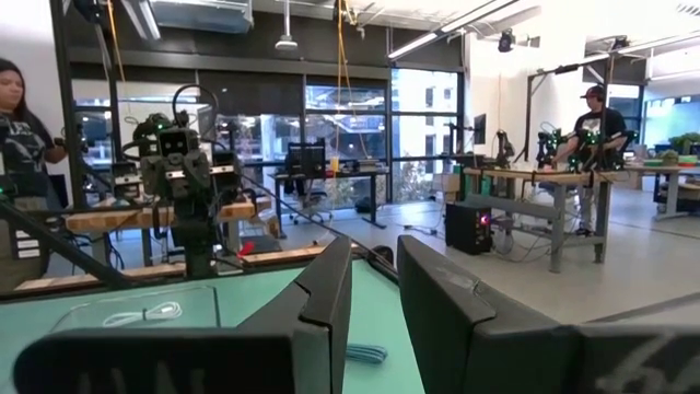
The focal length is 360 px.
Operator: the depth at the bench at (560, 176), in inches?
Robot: Estimated at 114.8in.
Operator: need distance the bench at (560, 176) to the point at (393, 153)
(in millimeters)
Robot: roughly 2656mm
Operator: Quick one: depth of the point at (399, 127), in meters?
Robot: It's roughly 5.299m from the lens.
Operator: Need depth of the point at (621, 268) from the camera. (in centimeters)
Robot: Roughly 301.9cm from the viewpoint.
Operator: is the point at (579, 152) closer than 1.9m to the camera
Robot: No.
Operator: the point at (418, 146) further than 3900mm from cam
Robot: Yes.
